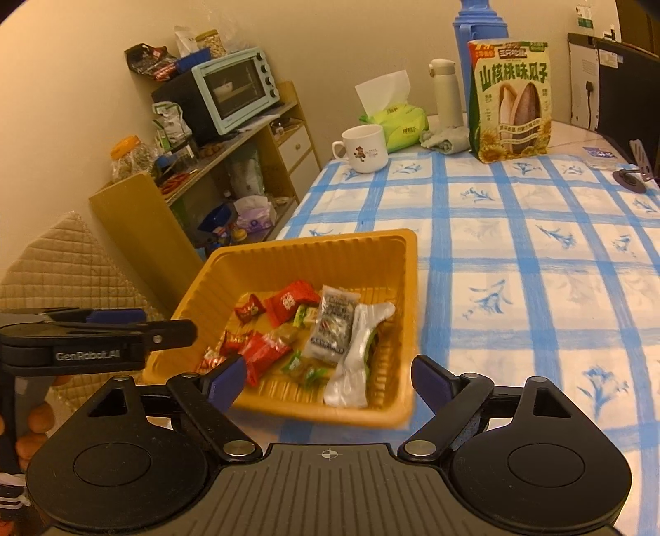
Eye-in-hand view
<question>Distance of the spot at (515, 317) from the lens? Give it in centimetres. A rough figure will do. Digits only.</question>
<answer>29</answer>
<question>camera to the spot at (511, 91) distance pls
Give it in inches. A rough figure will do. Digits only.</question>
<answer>16</answer>
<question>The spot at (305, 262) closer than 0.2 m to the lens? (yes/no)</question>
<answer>no</answer>
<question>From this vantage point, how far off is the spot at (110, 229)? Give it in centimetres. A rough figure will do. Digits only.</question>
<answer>86</answer>
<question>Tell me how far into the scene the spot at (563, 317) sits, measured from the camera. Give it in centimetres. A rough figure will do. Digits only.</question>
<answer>26</answer>
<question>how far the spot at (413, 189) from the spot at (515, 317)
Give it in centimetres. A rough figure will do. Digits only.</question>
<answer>31</answer>
